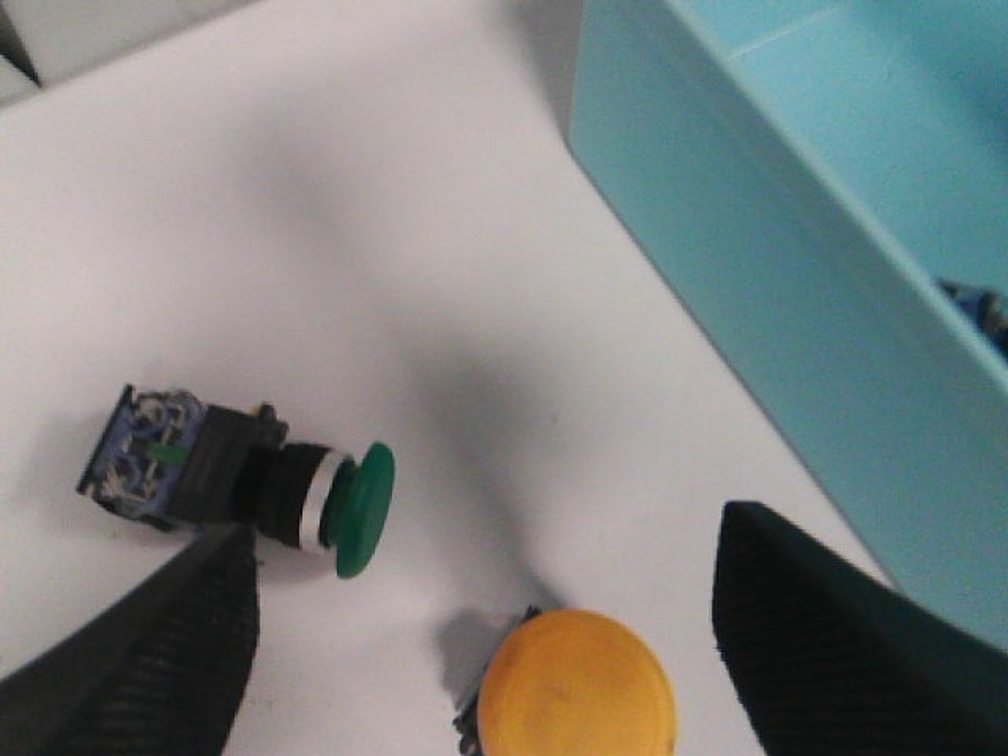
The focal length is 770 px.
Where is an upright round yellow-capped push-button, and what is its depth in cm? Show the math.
Pixel: (578, 687)
Opposite edges: (479, 681), (670, 681)
Span in pixels = 670 - 479 = 191 px
Physical span: about 3.8 cm
Depth = focal length * physical span / span in pixels = 770 * 3.8 / 191 = 15.3 cm
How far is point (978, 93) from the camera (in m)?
0.31
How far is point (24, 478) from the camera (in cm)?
23.4
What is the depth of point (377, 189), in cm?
28.0
